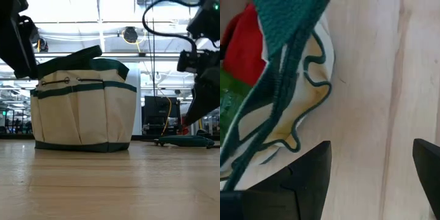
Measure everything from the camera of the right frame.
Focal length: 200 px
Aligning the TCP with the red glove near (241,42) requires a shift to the left.
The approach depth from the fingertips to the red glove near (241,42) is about 0.058 m.
